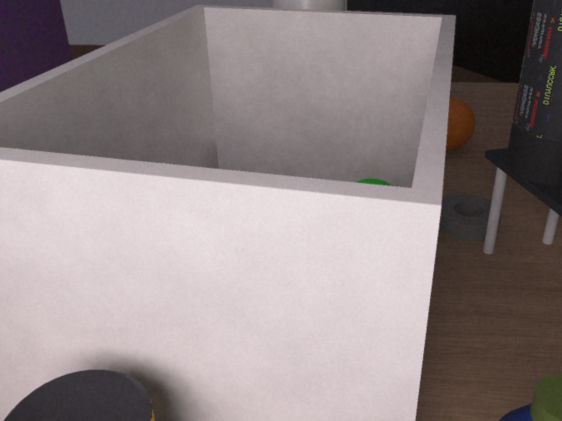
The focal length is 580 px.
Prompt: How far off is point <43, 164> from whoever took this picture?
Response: 26.0 cm.

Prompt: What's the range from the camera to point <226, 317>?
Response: 27.5 cm.

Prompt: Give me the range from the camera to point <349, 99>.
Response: 59.0 cm.

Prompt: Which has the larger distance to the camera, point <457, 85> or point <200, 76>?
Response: Point <457, 85>.

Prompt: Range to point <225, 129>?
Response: 64.7 cm.

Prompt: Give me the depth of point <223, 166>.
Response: 67.1 cm.

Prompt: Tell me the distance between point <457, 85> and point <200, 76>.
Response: 62.9 cm.

